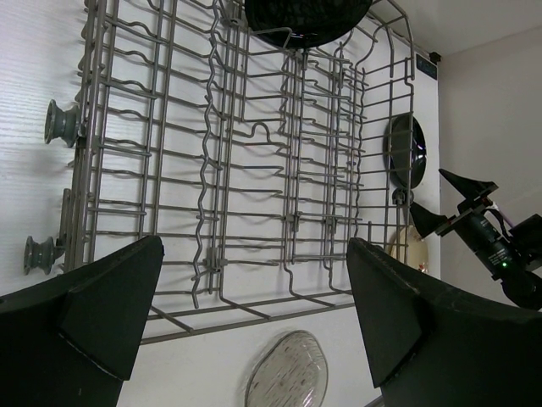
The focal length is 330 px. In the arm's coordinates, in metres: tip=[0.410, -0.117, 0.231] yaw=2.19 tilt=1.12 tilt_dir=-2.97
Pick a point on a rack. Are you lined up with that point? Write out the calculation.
Rack: at (254, 170)
Going straight down, the gripper lands at: (106, 235)
Gap right in the picture ≈ 0.174 m
Gap up in the picture ≈ 0.081 m
Picture right, in the arm's axes = (cos(yaw), sin(yaw)) = (cos(2.19), sin(2.19)) = (-0.580, 0.814)
Picture up, in the arm's axes = (-sin(yaw), cos(yaw)) = (-0.814, -0.580)
Move = gap right × picture right + gap up × picture up = 0.174 × (-0.580, 0.814) + 0.081 × (-0.814, -0.580) = (-0.167, 0.095) m
Target = tip + move = (0.410, -0.117) + (-0.167, 0.095) = (0.243, -0.022) m
Distance to move = √((-0.167)² + 0.095²) = 0.192 m
Lined up (within 0.02 m)? 0.192 ≥ 0.02, so no
